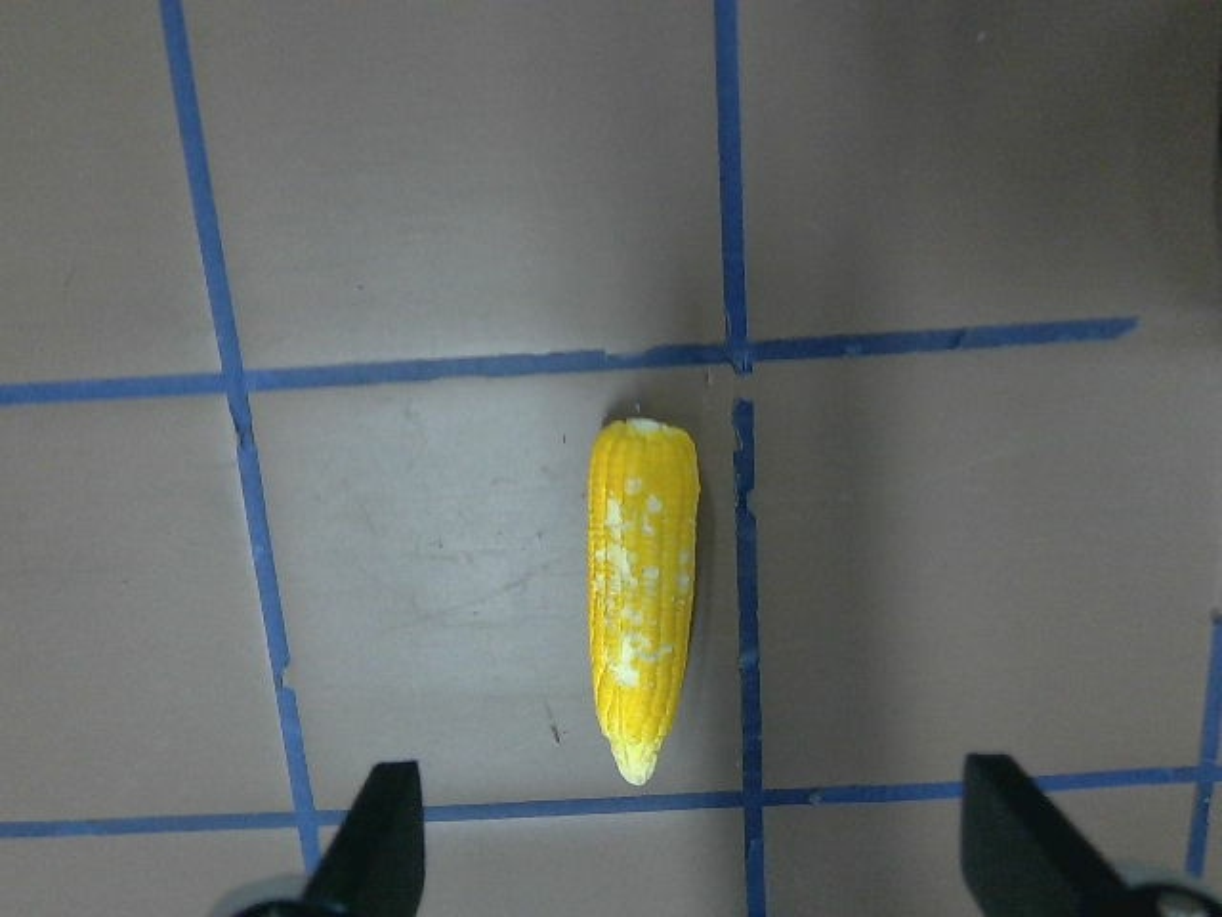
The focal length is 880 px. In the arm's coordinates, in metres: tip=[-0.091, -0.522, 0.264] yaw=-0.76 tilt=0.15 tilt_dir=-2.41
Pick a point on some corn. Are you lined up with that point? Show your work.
Corn: at (642, 463)
Where the gripper would land: (651, 465)
Error right in the picture ≈ -0.004 m
Error up in the picture ≈ 0.002 m
Picture right, in the arm's axes = (cos(yaw), sin(yaw)) = (cos(-0.76), sin(-0.76)) = (0.725, -0.689)
Picture up, in the arm's axes = (-sin(yaw), cos(yaw)) = (0.689, 0.725)
Move = error right × picture right + error up × picture up = -0.004 × (0.725, -0.689) + 0.002 × (0.689, 0.725) = (-0.002, 0.004) m
Target = tip + move = (-0.091, -0.522) + (-0.002, 0.004) = (-0.093, -0.518) m
Distance to move = √((-0.002)² + 0.004²) = 0.004 m
Lined up (within 0.02 m)? 0.004 < 0.02, so yes
